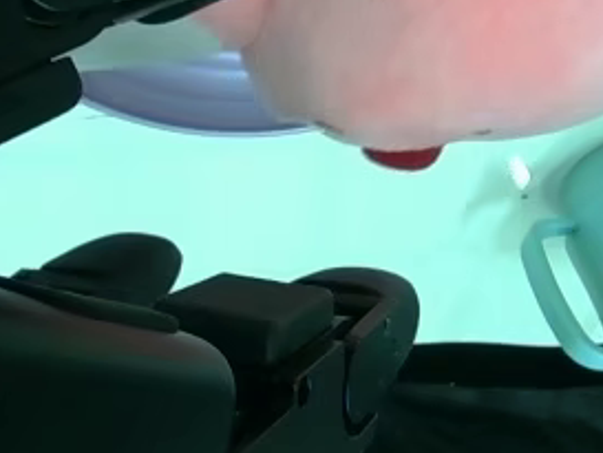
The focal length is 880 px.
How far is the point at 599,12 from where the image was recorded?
159 mm

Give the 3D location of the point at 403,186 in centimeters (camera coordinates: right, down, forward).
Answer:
(4.3, -1.7, 37.5)

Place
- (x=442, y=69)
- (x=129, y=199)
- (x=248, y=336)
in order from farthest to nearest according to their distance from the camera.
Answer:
(x=129, y=199) → (x=442, y=69) → (x=248, y=336)

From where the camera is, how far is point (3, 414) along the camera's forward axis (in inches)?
2.63

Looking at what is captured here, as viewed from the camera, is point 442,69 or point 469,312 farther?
point 469,312

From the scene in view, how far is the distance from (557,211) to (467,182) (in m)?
0.06

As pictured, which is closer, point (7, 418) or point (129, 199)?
point (7, 418)

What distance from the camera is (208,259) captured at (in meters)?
0.39

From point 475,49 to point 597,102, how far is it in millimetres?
32

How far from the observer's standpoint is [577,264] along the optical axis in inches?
14.84

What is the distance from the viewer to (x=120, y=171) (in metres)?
0.33

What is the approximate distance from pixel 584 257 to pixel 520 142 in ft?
0.18

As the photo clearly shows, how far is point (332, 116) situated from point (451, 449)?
673 millimetres

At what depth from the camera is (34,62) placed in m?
0.09

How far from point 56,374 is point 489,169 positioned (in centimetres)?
32.4

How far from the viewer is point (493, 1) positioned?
0.503 feet

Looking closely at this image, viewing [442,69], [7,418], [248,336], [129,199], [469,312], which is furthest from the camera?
[469,312]

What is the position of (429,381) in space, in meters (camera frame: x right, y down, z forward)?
(0.117, 0.140, 0.820)

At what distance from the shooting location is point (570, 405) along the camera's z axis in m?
0.83

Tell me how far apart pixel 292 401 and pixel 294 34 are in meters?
0.07

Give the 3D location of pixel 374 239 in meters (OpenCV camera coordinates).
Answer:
(0.033, 0.006, 0.403)

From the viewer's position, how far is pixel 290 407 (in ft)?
0.36
